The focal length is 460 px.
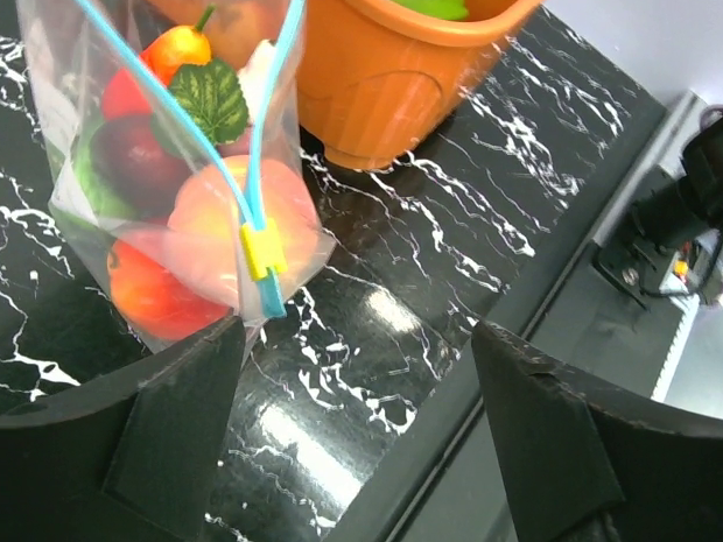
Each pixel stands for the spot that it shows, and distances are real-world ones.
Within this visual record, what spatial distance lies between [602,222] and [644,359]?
0.15 meters

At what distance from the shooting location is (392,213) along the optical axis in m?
0.41

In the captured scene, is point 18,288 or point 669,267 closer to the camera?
point 18,288

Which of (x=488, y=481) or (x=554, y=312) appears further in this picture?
(x=554, y=312)

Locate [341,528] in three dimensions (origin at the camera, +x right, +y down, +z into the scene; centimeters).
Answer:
(-1.3, 16.7, 29.0)

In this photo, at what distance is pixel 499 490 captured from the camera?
0.11 metres

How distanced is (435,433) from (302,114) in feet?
0.90

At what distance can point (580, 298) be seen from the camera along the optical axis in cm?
42.7

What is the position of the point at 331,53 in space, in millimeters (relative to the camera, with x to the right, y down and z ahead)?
(-20, -148, 308)

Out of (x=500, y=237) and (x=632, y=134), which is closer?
(x=500, y=237)

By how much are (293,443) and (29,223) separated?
0.781 feet

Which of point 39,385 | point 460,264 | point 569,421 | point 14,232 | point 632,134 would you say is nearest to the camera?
point 569,421

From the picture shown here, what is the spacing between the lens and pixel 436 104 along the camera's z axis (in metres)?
0.35

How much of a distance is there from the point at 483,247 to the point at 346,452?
22.1cm

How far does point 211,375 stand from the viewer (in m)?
0.12

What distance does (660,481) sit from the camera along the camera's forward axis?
55 millimetres

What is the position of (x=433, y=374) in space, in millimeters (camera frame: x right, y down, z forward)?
(56, 81, 353)

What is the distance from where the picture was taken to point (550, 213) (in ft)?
1.53

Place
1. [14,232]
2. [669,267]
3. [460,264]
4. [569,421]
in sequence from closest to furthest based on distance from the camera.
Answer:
[569,421], [14,232], [460,264], [669,267]

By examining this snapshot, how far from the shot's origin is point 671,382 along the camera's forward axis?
41.8 cm

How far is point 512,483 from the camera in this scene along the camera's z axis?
10.3 cm

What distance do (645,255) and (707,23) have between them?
1.239ft

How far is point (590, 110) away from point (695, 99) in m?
0.22
